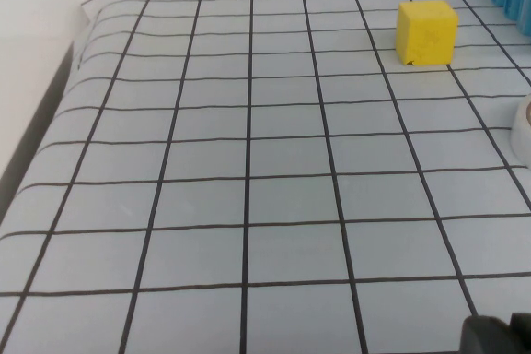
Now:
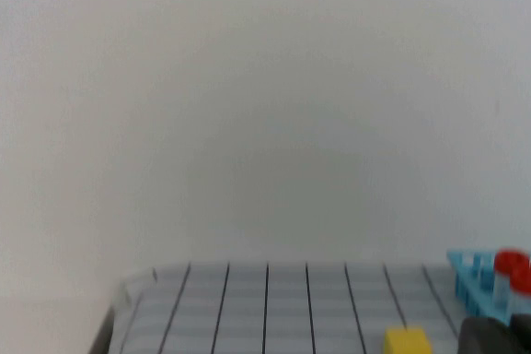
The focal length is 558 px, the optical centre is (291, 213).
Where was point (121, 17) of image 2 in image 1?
out of view
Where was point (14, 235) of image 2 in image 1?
out of view
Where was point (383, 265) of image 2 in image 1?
out of view
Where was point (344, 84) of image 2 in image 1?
out of view
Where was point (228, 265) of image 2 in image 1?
out of view
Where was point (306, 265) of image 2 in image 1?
out of view
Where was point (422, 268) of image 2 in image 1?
out of view
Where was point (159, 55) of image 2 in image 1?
out of view
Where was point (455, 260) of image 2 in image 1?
out of view
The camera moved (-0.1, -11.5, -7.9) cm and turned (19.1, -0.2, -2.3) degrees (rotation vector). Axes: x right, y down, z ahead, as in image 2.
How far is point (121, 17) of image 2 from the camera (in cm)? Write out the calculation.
Match in image 1: out of view, so can't triangulate
Estimated depth ~ 59.3 cm
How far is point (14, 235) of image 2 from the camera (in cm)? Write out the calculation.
Match in image 1: out of view, so can't triangulate
Estimated depth ~ 70.5 cm
